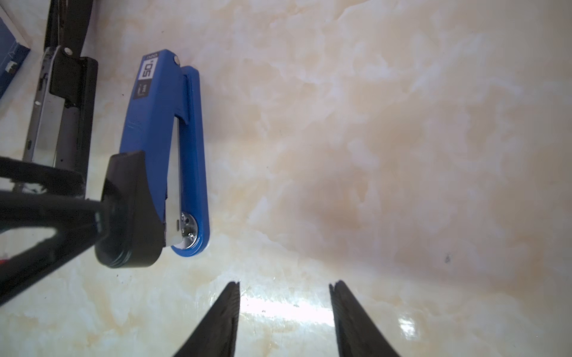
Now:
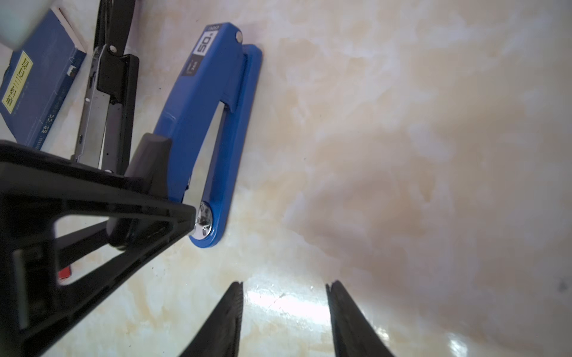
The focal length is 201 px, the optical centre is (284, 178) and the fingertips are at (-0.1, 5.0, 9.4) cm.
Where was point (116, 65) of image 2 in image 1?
[71, 68]
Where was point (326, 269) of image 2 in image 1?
[286, 262]
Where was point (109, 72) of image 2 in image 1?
[64, 75]
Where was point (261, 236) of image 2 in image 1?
[229, 237]
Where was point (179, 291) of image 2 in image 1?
[147, 295]
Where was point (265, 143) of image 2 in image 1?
[231, 153]
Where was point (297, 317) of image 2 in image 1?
[262, 305]
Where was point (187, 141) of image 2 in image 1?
[158, 153]
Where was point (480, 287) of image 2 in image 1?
[399, 265]
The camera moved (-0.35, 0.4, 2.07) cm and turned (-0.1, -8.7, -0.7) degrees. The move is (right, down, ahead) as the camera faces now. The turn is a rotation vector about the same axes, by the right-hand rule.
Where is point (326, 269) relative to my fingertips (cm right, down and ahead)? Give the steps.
In image 1: (286, 262)
Lens distortion: small
Corrected for the turn = (286, 262) rotated by (0.1, 8.7, 0.7) degrees = (316, 263)
Parallax in x = 316 - 326 = -10 px
Pixels from centre = 316 - 284 = 32 px
Depth = (focal length * move right - pixels from centre * move ahead) / parallax = (201 * (-0.35) - 32 * 2.07) / (-10) = (-70.35 - 66.24) / (-10) = -136.59 / (-10) = 13.7 cm
Right of the camera ≈ 2.8 cm
Down from the camera ≈ 5.8 cm
From the fingertips = (right, down, depth) - fingertips = (2.8, 5.8, 13.7) - (-0.1, 5.0, 9.4) = (2.9, 0.8, 4.3) cm
Would closing now pinch that exact spot? no
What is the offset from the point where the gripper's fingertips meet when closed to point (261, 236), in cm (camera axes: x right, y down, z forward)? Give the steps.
In image 1: (229, 237)
Lens distortion: small
Corrected for the turn = (229, 237) rotated by (0.1, 8.7, 0.7) degrees = (260, 234)
Parallax in y = 234 - 236 = -2 px, too small to triangulate
Depth by eye ≈ 14.9 cm
Right of the camera ≈ -1.7 cm
Down from the camera ≈ 4.0 cm
From the fingertips = (right, down, depth) - fingertips = (-1.7, 4.0, 14.9) - (-0.1, 5.0, 9.4) = (-1.6, -1.0, 5.5) cm
Would closing now pinch that exact spot? no
